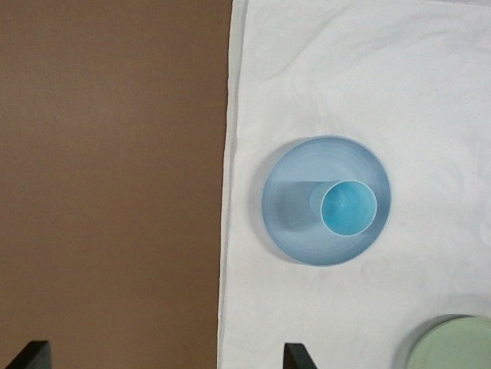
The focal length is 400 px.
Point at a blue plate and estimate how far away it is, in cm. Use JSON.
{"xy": [327, 158], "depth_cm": 59.7}
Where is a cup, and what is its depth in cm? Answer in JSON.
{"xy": [343, 204], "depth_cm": 58.0}
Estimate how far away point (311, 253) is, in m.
0.615
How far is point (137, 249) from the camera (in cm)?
62.4
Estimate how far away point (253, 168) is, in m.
0.602
